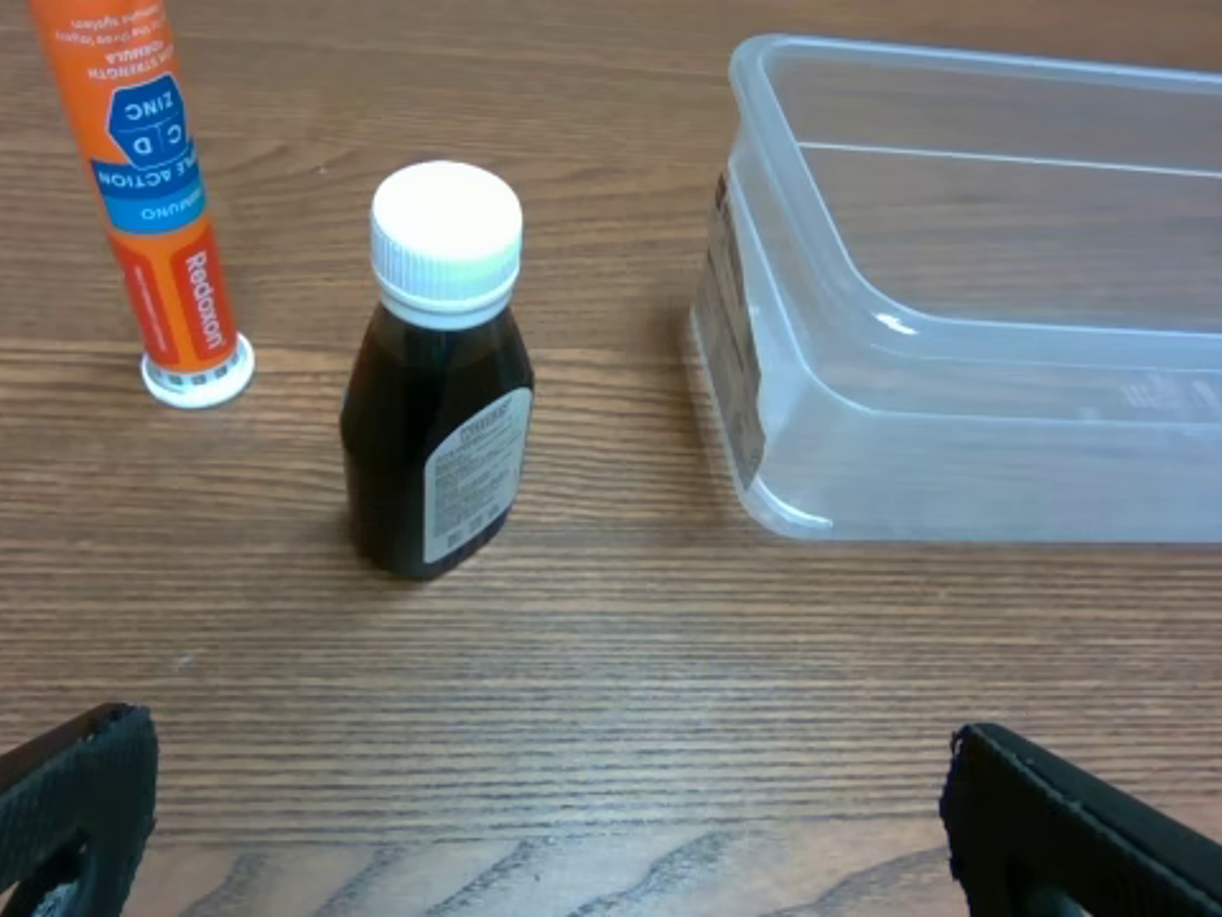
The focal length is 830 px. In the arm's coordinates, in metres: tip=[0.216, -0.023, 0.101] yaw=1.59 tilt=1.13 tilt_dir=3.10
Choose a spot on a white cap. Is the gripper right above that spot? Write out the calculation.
White cap: pixel (446, 243)
Going straight down, the gripper lands: below the image
Gap right in the image: about -0.019 m
Gap up in the image: about 0.094 m
Image right, in the arm's axes = (cos(yaw), sin(yaw)) = (cos(1.59), sin(1.59)) = (-0.019, 1.000)
Image up, in the arm's axes = (-sin(yaw), cos(yaw)) = (-1.000, -0.019)
Move = gap right * image right + gap up * image up = -0.019 * (-0.019, 1.000) + 0.094 * (-1.000, -0.019) = (-0.094, -0.021) m
Goal = tip + move = (0.216, -0.023) + (-0.094, -0.021) = (0.122, -0.044) m
Length of the move = sqrt((-0.094)^2 + (-0.021)^2) = 0.096 m
Lined up (within 0.02 m)? 0.096 >= 0.02, so no
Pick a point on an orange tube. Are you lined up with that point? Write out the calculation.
Orange tube: pixel (138, 177)
Going straight down, the gripper lands: below the image
Gap right in the image: about -0.097 m
Gap up in the image: about 0.144 m
Image right, in the arm's axes = (cos(yaw), sin(yaw)) = (cos(1.59), sin(1.59)) = (-0.019, 1.000)
Image up, in the arm's axes = (-sin(yaw), cos(yaw)) = (-1.000, -0.019)
Move = gap right * image right + gap up * image up = -0.097 * (-0.019, 1.000) + 0.144 * (-1.000, -0.019) = (-0.142, -0.100) m
Goal = tip + move = (0.216, -0.023) + (-0.142, -0.100) = (0.074, -0.123) m
Length of the move = sqrt((-0.142)^2 + (-0.100)^2) = 0.174 m
Lined up (within 0.02 m)? 0.174 >= 0.02, so no
